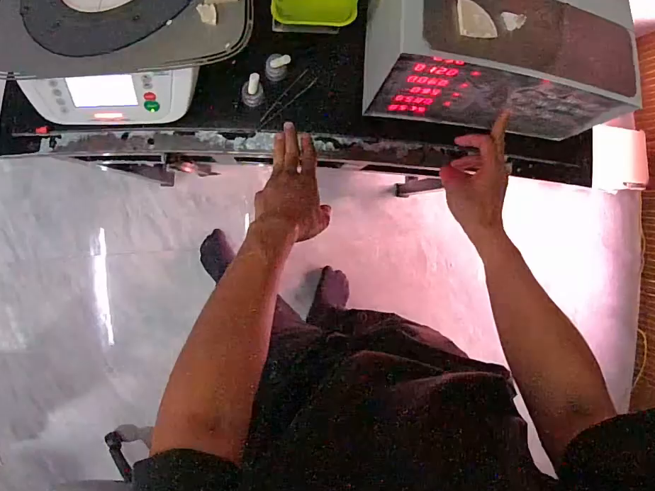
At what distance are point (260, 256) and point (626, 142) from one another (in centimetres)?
155.8

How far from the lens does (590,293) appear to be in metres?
1.452

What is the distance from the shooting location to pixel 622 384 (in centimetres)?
145.4

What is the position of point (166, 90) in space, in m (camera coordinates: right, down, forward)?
(-0.201, -0.188, 0.485)

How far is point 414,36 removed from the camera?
1.265 ft

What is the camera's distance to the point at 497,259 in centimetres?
47.7

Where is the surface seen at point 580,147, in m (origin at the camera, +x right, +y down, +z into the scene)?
(0.414, -0.167, 0.621)

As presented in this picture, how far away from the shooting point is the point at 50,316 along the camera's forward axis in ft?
3.947

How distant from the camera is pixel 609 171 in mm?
1353

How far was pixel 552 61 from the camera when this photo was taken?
395 mm

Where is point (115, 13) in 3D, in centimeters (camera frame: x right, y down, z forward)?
(-25.0, -26.5, 40.6)

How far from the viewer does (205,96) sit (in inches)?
22.79

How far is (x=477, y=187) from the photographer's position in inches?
19.76
